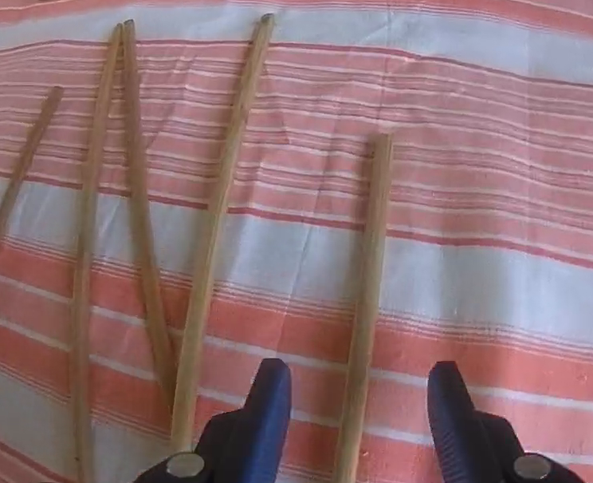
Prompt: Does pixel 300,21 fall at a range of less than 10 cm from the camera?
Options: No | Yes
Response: No

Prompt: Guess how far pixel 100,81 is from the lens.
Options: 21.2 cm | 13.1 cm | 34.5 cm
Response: 21.2 cm

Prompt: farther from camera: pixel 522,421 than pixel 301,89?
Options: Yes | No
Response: No

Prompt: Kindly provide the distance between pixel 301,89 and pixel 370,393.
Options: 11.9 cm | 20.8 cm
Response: 11.9 cm

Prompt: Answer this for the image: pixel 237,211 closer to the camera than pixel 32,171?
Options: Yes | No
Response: Yes

